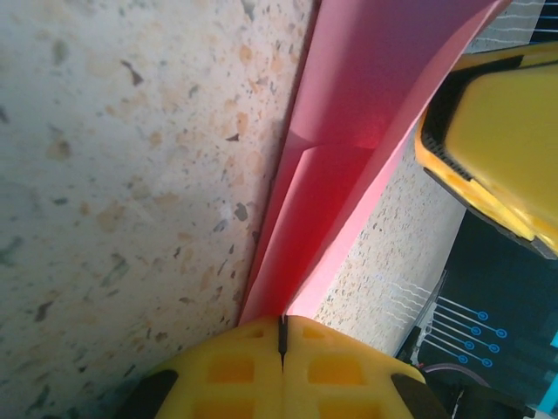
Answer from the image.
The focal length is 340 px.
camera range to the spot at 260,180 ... 7.2cm.
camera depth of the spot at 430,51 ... 6.4cm.
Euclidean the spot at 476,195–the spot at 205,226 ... 7.5cm.
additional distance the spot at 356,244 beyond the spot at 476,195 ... 4.7cm.
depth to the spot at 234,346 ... 7.2cm.
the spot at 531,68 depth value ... 5.8cm.
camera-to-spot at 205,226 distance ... 6.3cm.
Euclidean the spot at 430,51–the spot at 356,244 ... 8.8cm.
